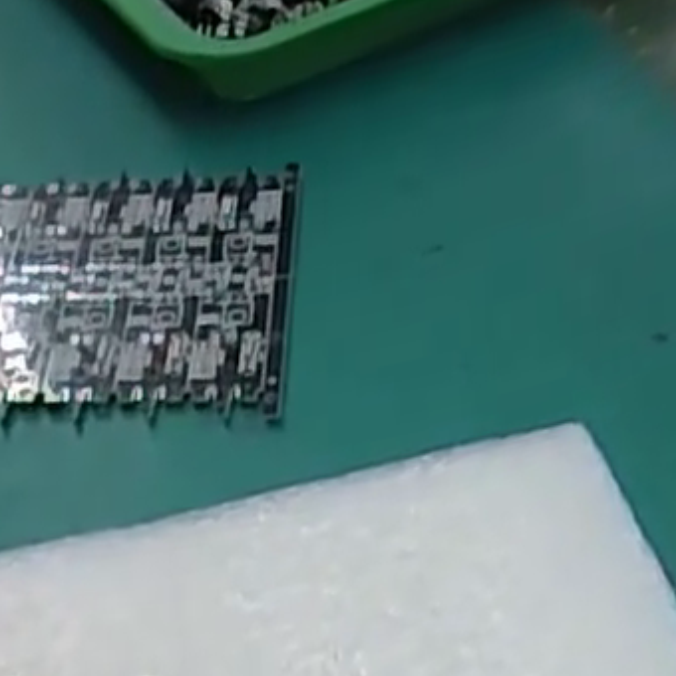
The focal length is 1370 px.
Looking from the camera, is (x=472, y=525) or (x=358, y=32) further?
(x=358, y=32)

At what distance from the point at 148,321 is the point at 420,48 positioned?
0.122 meters

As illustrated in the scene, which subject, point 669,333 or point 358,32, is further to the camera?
point 358,32

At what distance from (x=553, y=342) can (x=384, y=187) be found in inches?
2.71

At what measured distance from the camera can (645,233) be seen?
31.3 cm

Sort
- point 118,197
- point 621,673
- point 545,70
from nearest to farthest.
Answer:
point 621,673, point 118,197, point 545,70

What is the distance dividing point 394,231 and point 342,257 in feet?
0.061

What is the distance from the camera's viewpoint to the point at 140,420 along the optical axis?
0.929 ft

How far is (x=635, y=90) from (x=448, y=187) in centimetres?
5.8

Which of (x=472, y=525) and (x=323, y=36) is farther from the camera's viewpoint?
(x=323, y=36)

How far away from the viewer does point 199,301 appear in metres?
0.303

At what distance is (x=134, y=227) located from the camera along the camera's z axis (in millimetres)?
323

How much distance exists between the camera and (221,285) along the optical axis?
0.307 metres

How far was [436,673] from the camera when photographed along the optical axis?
0.735 ft

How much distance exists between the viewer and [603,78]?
0.362 meters

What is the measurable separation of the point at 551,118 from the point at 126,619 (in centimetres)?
17.8

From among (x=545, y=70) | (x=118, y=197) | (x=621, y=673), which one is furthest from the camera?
(x=545, y=70)

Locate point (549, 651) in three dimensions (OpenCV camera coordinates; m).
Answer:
(0.034, 0.051, 0.227)

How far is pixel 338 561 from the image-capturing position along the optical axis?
0.794 feet

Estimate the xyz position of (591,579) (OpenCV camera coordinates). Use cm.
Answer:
(4.2, 4.0, 23.5)

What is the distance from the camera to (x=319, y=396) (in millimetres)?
281

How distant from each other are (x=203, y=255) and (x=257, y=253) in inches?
0.49

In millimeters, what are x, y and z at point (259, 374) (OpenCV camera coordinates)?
(-16, 8, 286)
